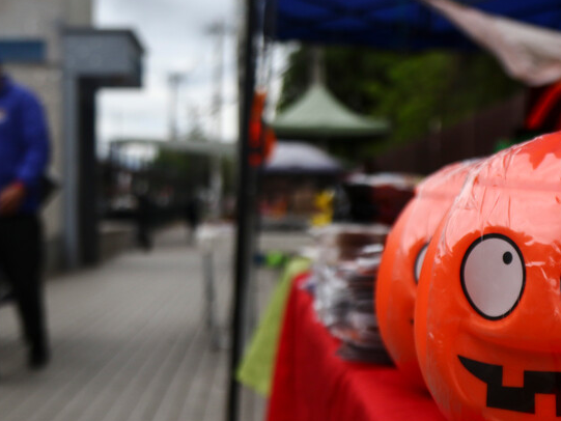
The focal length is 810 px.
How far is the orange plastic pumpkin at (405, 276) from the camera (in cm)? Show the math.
Endpoints: (479, 158), (420, 388)
Real size: about 40.9 cm
Apparent size = sqrt((479 - 420)^2 + (388 - 158)^2) = 237 px
Distance = focal length * real size / apparent size = 810 * 40.9 / 237 = 139.8 cm
